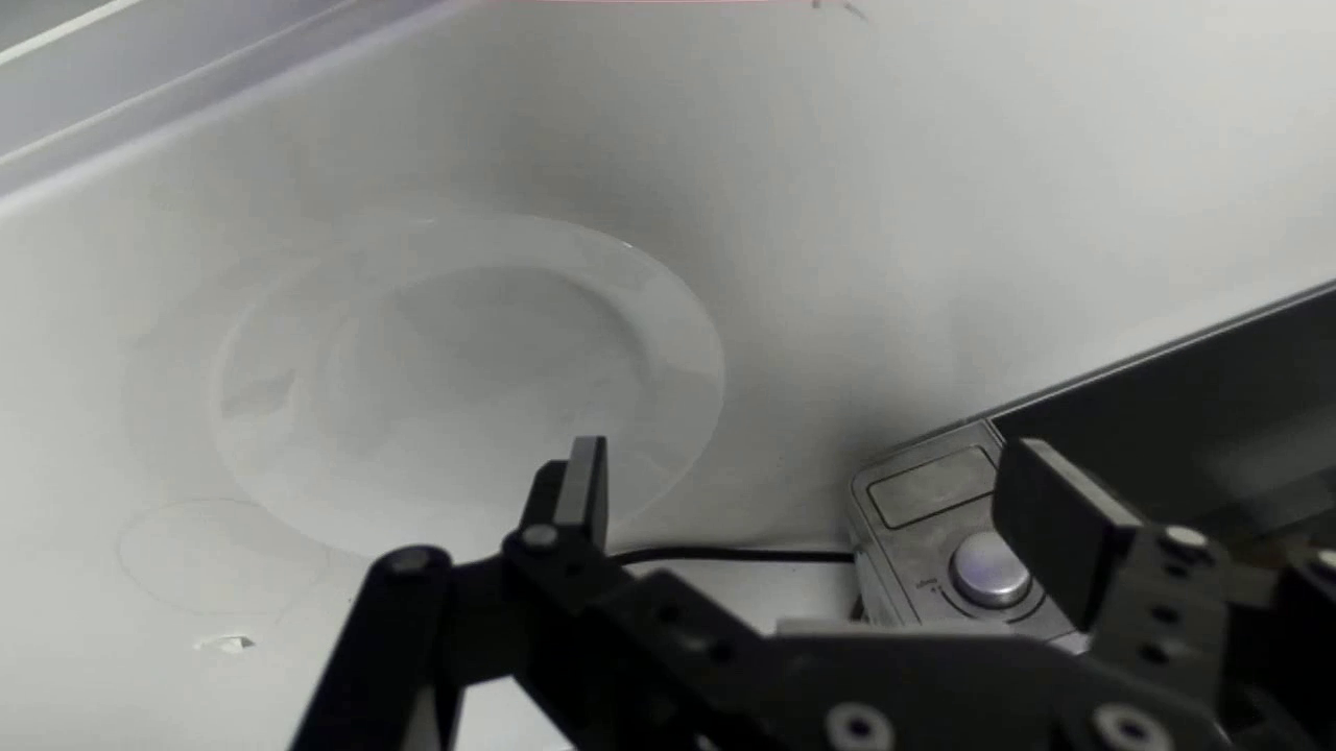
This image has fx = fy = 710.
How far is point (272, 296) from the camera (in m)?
0.234
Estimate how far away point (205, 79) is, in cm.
19.1
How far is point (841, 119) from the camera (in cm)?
24.0
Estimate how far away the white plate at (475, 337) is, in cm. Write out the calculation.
Real span ≈ 18.9 cm
Edges: (213, 376), (723, 394)
Span in pixels = √((723 - 213)² + (394 - 376)²) = 510 px
Depth = focal length × real span / span in pixels = 710 × 18.9 / 510 = 26.3 cm
